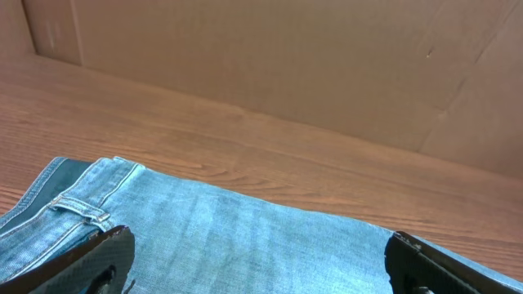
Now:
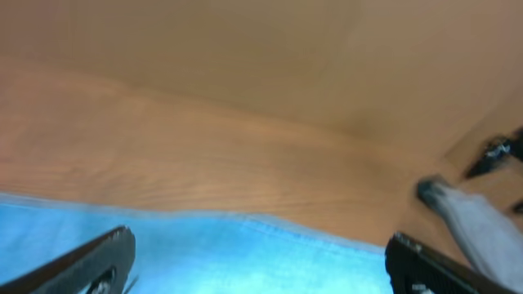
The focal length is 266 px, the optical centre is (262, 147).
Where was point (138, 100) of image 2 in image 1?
[256, 120]
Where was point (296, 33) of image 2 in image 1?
[421, 44]
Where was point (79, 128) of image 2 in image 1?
[208, 135]
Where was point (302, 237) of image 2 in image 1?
hidden
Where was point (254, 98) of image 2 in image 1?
[370, 122]
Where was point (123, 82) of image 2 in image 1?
[243, 106]
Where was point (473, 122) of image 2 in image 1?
out of view
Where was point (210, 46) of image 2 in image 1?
[328, 66]
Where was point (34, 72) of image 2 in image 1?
[176, 96]
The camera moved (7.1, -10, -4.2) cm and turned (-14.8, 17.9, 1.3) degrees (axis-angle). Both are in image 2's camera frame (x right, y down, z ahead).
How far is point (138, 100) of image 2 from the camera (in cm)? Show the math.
Match in image 1: (256, 120)
Lens distortion: small
With the camera's turn undone = (256, 120) rotated by (14.8, -17.9, -1.3) degrees = (164, 44)
Parallax in y = 44 - 100 = -56 px
Pixels from centre = 44 - 147 = -103 px
Depth = (focal length × move down - pixels from centre × move ahead) / parallax = (266 × (-10) - (-103) × (-4.2)) / (-56) = (-2660 - 432.6) / (-56) = -3092.6 / (-56) = 55.2 cm
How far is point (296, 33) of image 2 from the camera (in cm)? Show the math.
Match in image 1: (421, 44)
Lens distortion: small
With the camera's turn undone = (421, 44) rotated by (14.8, -17.9, -1.3) degrees = (334, -28)
Parallax in y = -28 - 33 = -61 px
Pixels from centre = -28 - 147 = -175 px
Depth = (focal length × move down - pixels from centre × move ahead) / parallax = (266 × (-10) - (-175) × (-4.2)) / (-61) = (-2660 - 735) / (-61) = -3395 / (-61) = 55.7 cm
